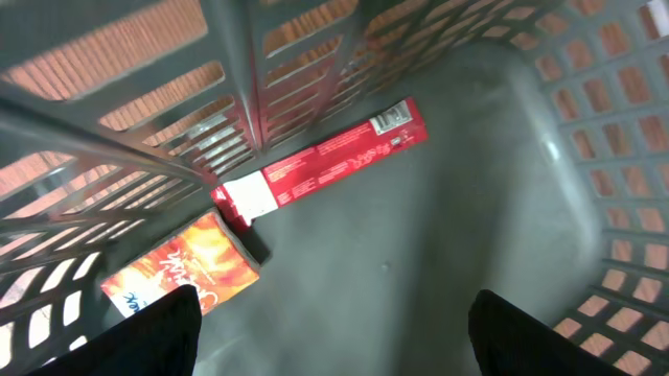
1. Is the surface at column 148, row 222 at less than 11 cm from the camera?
No.
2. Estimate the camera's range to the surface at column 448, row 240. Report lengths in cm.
Approximately 25.5 cm.
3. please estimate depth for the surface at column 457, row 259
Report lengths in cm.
Approximately 25.7 cm.
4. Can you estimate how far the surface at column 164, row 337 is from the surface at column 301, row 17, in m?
Approximately 0.079 m.
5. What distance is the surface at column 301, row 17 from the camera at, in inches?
Approximately 3.0 in.
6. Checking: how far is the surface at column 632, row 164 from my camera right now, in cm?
Approximately 23.8 cm.
